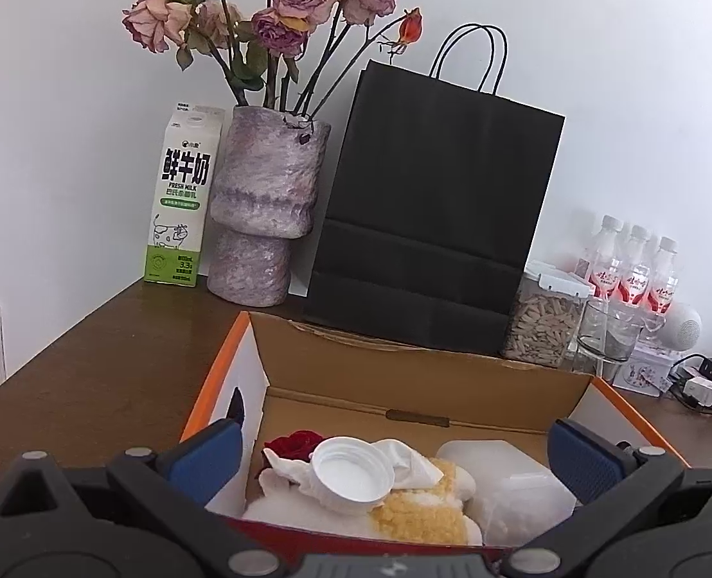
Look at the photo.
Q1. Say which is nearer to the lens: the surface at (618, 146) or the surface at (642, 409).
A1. The surface at (642, 409) is closer.

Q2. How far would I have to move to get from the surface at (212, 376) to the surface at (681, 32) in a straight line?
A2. That's roughly 84.3cm.

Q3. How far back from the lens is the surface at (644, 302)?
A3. I'd estimate 65.2cm.

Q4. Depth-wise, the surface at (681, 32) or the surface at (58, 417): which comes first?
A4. The closer one is the surface at (58, 417).

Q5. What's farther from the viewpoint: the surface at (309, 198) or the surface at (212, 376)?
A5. It would be the surface at (309, 198).

